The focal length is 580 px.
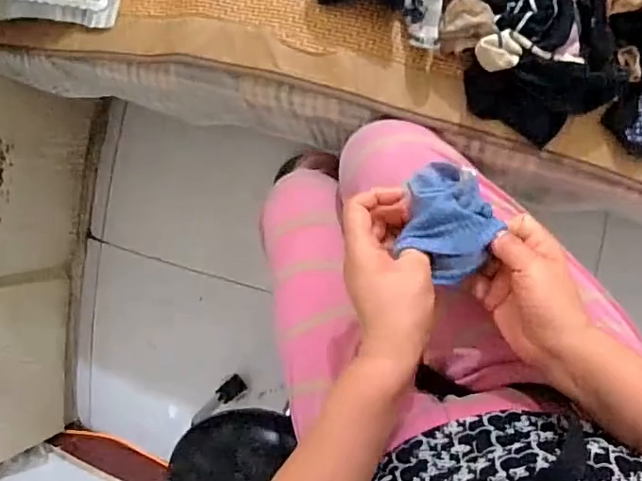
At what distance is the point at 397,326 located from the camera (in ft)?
1.296

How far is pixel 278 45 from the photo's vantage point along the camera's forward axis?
59.7 cm

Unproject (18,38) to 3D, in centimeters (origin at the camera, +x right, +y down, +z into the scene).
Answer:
(-43.5, -25.6, 69.2)

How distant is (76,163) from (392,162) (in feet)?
2.582

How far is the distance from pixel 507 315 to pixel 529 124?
0.674 feet

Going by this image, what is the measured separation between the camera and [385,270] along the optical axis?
0.414 m

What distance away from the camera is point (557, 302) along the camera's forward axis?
1.257 feet

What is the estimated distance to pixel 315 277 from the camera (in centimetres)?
57.8

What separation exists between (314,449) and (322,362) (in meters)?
0.174

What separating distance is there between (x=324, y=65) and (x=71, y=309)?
2.866 feet

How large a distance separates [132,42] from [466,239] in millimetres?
471

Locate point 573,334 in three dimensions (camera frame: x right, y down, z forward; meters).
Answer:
(0.172, 0.068, 0.375)

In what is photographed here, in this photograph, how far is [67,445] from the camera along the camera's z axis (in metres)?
1.169

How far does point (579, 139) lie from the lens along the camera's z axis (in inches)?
20.62

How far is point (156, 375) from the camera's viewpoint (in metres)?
1.170

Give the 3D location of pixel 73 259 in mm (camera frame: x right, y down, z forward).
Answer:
(-534, 49, 1164)

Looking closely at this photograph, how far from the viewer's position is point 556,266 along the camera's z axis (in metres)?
0.394
